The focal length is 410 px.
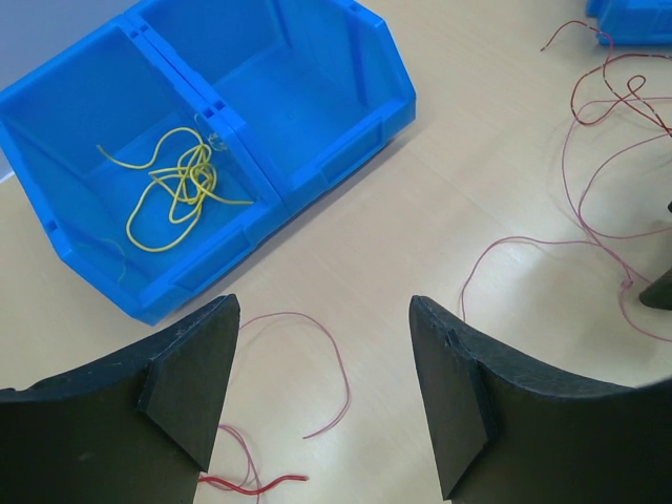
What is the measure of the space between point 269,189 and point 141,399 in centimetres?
26.7

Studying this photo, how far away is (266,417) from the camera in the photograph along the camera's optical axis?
0.327 meters

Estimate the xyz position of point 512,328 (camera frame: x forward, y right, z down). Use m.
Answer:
(0.325, 0.138, 0.056)

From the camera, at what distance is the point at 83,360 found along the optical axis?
1.219ft

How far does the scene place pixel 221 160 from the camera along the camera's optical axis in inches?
15.55

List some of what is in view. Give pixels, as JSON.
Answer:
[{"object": "pink strand", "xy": [342, 368]}]

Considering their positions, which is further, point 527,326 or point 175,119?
point 175,119

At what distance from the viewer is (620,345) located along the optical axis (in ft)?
1.009

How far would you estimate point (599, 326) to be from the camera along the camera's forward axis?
31.5 centimetres

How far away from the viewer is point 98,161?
45.1 cm

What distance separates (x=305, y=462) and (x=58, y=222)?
0.255 m

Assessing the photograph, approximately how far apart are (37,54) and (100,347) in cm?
31.6

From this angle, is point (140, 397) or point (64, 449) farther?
point (140, 397)

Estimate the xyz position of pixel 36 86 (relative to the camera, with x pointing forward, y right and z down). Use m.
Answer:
(0.369, -0.275, -0.156)

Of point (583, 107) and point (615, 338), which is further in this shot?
point (583, 107)

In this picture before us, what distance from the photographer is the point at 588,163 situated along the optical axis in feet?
1.218

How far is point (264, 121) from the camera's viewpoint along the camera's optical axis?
44.7 centimetres

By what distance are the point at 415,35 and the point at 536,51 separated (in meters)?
0.132
